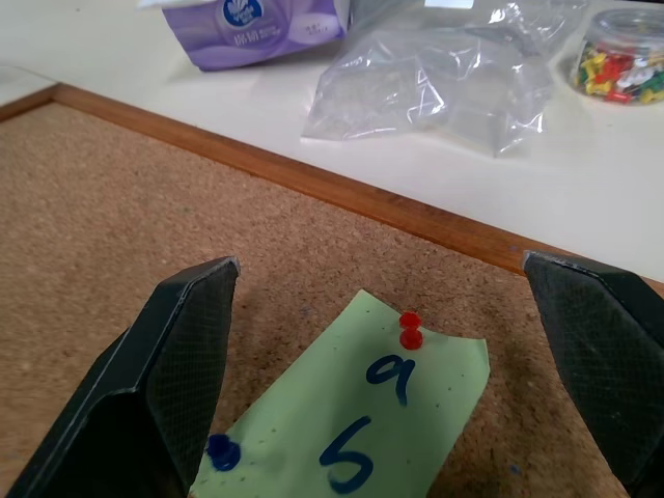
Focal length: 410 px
The 3D distance between the point at (589, 387) and the point at (475, 167) comes to 6.0 inches.
The 3D distance between the point at (476, 402) and the point at (257, 312) comes to 2.9 inches.
The 3D distance between the point at (305, 417) and the point at (423, 279) comes to 2.6 inches.
The distance from the camera to the point at (476, 402) is 4.6 inches.
The nearer to the camera, of the point at (423, 279) and the point at (589, 387), is the point at (589, 387).
As for the point at (305, 417) and the point at (257, 312), the farther away is the point at (257, 312).
